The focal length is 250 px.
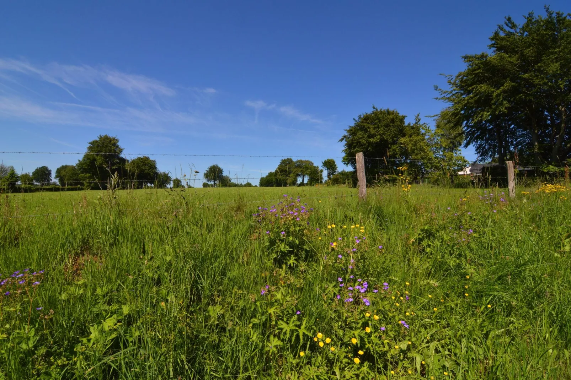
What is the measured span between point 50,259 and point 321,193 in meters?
4.78

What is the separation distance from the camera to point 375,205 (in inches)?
189

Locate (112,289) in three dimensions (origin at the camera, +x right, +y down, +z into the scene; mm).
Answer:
(-1411, 815, 2055)

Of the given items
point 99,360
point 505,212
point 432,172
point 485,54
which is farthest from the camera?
point 485,54

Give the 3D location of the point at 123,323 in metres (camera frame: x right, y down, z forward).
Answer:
(-1.10, 0.90, 1.70)

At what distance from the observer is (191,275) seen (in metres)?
2.24

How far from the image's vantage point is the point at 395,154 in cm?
3722

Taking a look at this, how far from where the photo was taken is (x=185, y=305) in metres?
1.90

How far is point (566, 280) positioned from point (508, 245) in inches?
27.6

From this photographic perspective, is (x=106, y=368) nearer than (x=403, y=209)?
Yes

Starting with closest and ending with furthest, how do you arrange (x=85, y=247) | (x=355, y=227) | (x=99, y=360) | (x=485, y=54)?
(x=99, y=360), (x=85, y=247), (x=355, y=227), (x=485, y=54)

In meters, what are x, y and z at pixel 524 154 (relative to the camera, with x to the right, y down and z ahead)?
(24.05, -3.59, 25.28)

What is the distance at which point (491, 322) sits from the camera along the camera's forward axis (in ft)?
7.30

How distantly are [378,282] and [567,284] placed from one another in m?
2.01

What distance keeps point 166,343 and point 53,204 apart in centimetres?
786

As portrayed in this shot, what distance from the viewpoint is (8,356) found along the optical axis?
1.35m

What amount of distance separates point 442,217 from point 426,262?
1275mm

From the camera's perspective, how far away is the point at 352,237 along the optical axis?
2982 millimetres

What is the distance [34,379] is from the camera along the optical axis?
1.29m

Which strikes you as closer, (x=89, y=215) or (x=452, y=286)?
(x=452, y=286)

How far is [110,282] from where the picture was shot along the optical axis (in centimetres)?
216

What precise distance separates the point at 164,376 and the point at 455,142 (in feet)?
189

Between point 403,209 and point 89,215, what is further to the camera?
point 403,209
